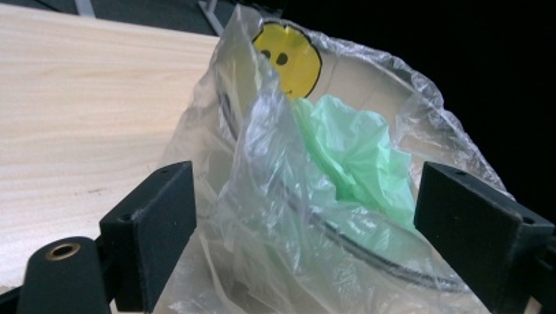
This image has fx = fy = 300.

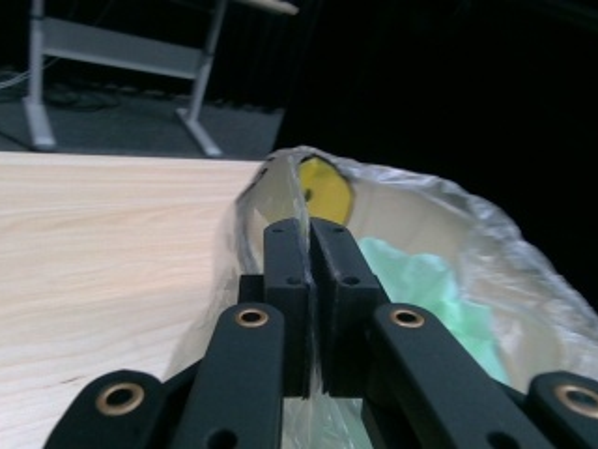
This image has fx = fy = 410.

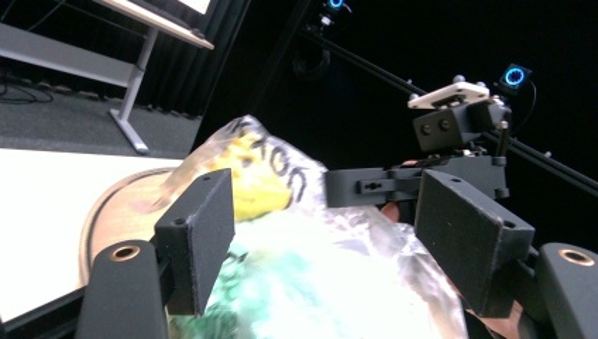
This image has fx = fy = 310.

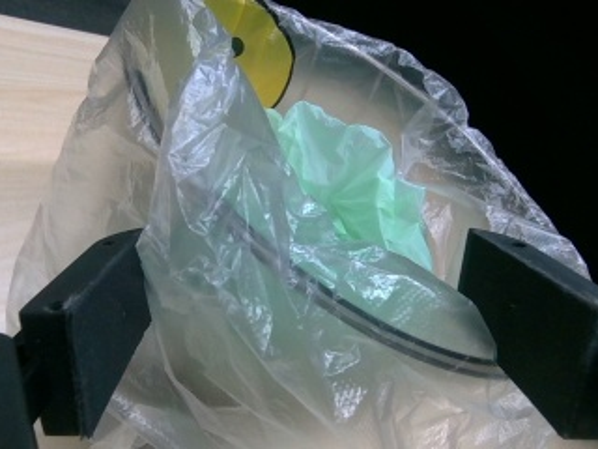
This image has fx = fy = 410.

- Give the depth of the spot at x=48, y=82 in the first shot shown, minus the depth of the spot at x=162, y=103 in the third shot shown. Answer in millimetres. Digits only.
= -2206
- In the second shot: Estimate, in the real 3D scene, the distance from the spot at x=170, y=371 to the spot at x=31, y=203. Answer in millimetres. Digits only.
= 196
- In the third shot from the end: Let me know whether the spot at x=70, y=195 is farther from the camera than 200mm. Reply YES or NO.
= YES
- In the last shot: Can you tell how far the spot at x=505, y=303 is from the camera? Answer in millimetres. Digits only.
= 90
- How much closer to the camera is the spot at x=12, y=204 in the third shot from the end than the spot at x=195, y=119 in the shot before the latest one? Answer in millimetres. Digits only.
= 2469
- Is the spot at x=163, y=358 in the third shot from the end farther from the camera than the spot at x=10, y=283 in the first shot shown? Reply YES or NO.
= YES
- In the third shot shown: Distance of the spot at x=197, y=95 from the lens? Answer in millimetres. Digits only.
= 2647
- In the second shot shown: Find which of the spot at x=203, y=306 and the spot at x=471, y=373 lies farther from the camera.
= spot at x=203, y=306
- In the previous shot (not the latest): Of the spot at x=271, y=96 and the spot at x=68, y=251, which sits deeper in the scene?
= spot at x=271, y=96
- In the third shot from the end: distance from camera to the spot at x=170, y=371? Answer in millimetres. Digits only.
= 255
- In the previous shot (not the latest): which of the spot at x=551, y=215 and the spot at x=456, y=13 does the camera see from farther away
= spot at x=456, y=13
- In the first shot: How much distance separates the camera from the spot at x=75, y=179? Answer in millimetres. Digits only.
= 228
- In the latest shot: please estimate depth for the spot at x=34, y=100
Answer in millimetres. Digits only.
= 282
